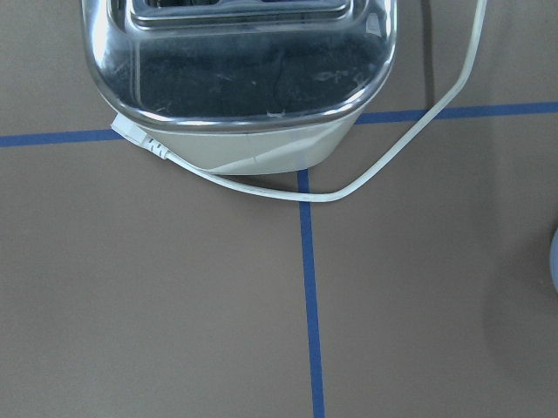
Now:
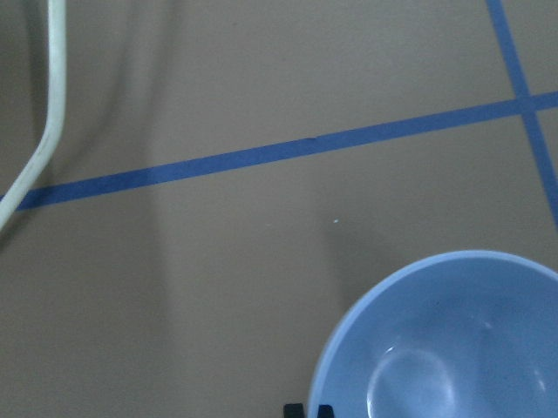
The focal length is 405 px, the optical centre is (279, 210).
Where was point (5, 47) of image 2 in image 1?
[422, 13]
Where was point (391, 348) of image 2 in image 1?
out of view
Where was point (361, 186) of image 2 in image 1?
out of view
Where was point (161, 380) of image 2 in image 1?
[500, 227]
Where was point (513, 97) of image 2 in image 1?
out of view
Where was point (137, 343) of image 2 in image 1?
[488, 204]
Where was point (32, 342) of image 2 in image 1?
[430, 194]
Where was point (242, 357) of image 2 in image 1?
[547, 222]
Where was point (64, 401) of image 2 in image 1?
[445, 229]
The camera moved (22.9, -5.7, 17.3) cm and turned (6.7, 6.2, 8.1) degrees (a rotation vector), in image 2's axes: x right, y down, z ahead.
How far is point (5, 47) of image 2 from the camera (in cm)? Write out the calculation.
Match in image 1: (422, 13)
Lens distortion: small
With the camera's turn undone = (422, 13) rotated by (-6.7, -6.2, -8.1) degrees = (345, 59)
Parallax in x = 345 - 5 = 340 px
Pixels from centre = 345 - 279 = 66 px
Depth = (focal length * move right - pixels from centre * move ahead) / parallax = (405 * 22.9 - 66 * 17.3) / 340 = (9274.5 - 1141.8) / 340 = 8132.7 / 340 = 23.9 cm
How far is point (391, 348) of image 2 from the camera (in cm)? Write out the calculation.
Match in image 1: out of view, so can't triangulate
Depth: about 20.8 cm
